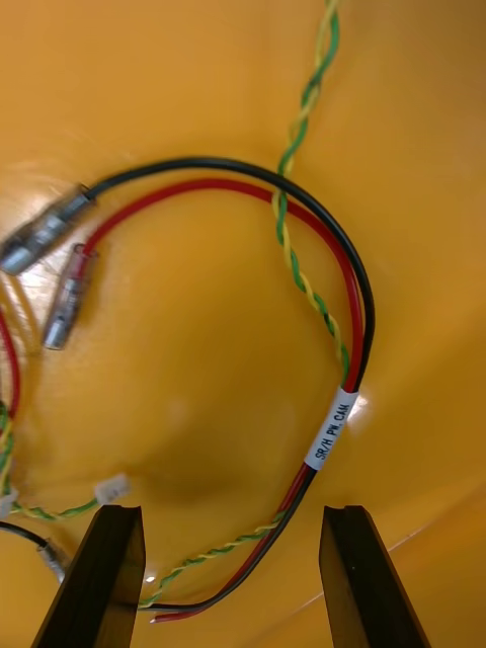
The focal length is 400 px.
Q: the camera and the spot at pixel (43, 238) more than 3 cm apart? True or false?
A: True.
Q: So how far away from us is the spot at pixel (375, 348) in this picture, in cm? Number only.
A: 8.6
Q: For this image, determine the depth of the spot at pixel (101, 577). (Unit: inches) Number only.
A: 3.1
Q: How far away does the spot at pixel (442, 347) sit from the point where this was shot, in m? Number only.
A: 0.086
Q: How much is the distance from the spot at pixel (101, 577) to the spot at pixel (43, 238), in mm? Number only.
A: 67
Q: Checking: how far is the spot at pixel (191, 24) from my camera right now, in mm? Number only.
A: 61
